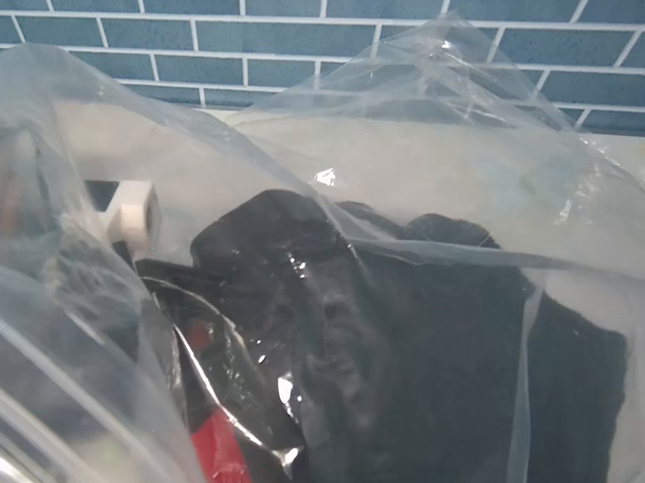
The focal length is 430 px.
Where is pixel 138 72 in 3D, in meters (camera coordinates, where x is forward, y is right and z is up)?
(0.595, -0.263, 0.225)

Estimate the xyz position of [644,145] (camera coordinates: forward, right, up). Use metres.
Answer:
(0.578, 0.331, 0.091)

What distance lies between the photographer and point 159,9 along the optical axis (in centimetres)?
53.8

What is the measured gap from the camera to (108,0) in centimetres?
53.0

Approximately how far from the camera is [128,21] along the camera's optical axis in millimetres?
548

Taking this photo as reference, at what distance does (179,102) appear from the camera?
0.62 metres

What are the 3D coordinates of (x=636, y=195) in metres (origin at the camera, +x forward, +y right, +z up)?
(0.521, 0.297, 0.037)

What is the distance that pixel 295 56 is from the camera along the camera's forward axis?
568mm

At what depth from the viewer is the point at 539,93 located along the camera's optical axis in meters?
0.58

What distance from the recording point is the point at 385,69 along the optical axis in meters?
0.56

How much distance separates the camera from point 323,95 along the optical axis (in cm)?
58.5

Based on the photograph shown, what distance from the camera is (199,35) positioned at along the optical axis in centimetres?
55.7
